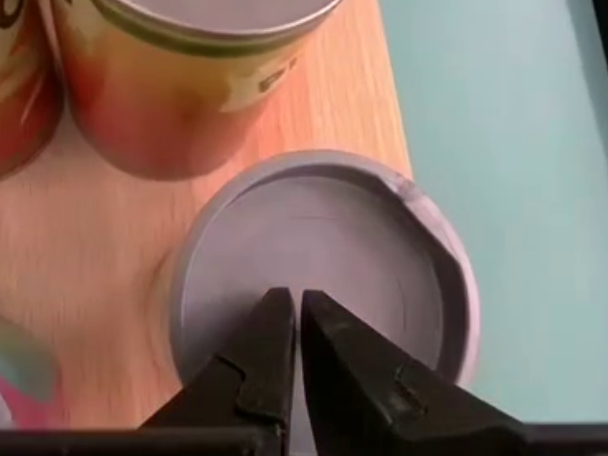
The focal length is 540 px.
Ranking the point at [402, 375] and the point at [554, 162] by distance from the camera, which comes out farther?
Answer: The point at [554, 162]
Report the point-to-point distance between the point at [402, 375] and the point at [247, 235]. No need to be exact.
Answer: 5 cm
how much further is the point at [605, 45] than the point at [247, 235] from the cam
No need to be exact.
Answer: 22 cm
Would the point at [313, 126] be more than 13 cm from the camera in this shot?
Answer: Yes
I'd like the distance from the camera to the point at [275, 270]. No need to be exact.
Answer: 11 cm
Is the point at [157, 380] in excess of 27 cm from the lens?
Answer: No
